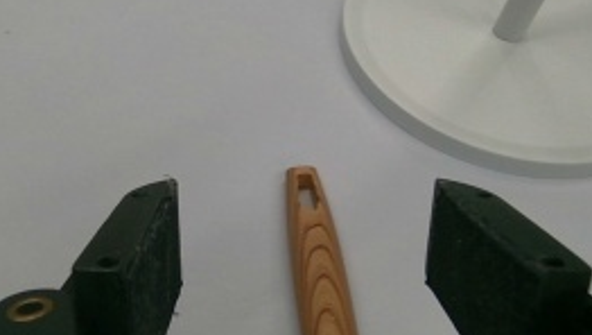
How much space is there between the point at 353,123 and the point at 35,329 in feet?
0.752

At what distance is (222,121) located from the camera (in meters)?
0.269

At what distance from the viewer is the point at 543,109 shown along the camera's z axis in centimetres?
28.1

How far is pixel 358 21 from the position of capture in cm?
31.1

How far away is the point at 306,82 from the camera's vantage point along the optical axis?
0.292 metres

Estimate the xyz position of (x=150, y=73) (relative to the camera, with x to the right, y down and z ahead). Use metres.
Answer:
(-0.087, -0.056, 0.286)

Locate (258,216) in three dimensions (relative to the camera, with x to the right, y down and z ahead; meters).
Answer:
(-0.018, 0.024, 0.235)

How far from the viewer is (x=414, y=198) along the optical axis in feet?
0.818

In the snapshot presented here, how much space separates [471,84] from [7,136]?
25.7 centimetres

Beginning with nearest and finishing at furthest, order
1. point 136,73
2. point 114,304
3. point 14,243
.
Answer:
point 114,304 < point 14,243 < point 136,73

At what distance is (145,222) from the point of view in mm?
82

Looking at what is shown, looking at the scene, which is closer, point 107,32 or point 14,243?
point 14,243

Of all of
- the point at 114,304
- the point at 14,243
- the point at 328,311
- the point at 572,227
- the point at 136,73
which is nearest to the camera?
the point at 114,304

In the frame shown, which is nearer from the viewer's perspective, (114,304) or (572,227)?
(114,304)

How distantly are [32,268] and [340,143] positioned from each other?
0.535ft

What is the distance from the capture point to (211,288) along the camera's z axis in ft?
0.691

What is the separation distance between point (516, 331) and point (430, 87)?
221 millimetres

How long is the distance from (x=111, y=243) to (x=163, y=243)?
14 millimetres

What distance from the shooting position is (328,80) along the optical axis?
294 millimetres

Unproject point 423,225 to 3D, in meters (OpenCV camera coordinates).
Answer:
(0.061, 0.028, 0.240)

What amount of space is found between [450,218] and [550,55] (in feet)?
0.840

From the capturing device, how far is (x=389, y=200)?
24.7cm
